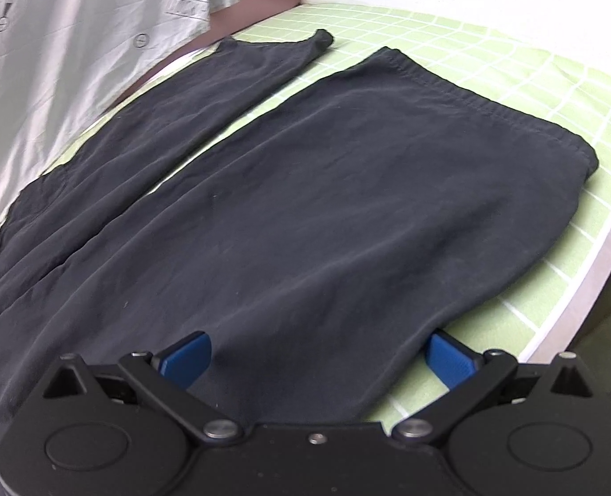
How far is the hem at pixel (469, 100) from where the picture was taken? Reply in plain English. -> Estimated at 23.7 cm.
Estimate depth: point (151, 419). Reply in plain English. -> Maybe 5.4 cm.
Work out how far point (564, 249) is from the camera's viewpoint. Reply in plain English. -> I'd estimate 14.6 cm.
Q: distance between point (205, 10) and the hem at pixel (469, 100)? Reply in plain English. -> It comes to 54.5 cm.
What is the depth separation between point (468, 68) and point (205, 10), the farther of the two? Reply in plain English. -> My estimate is 21.2 cm.
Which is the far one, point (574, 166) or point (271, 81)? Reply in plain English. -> It's point (271, 81).
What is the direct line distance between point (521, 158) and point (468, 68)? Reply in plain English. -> About 17.4 cm, straight-line.
